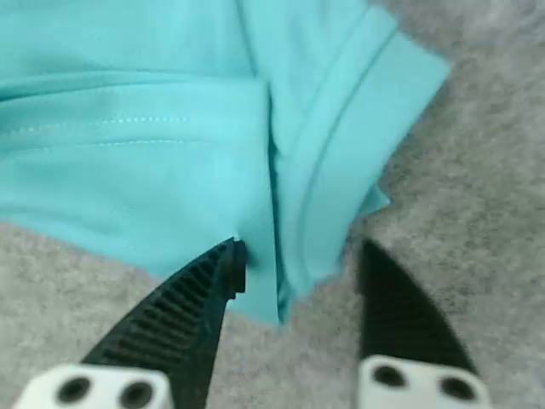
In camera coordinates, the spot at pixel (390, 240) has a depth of 14.5 centimeters.
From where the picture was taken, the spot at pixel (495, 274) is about 14.9 centimeters away.
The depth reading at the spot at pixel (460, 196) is 13.4 centimeters.
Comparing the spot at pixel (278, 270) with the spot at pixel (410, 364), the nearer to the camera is the spot at pixel (410, 364).
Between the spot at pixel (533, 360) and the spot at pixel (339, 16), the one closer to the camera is the spot at pixel (339, 16).
